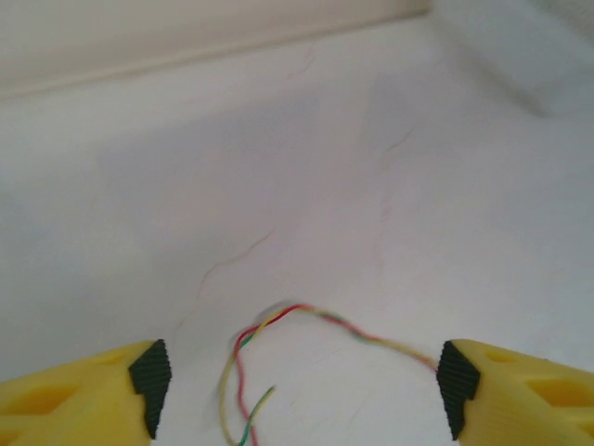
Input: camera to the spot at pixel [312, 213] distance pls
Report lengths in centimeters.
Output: Roughly 36.9 centimetres
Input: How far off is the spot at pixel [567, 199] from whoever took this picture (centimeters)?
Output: Roughly 41.3 centimetres
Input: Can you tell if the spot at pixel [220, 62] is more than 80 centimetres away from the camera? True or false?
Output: False
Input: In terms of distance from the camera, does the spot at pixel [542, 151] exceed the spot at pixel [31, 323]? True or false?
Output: True
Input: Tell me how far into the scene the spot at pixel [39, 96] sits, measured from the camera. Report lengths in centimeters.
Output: Roughly 42.2 centimetres
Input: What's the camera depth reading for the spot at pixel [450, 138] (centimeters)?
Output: Roughly 45.0 centimetres
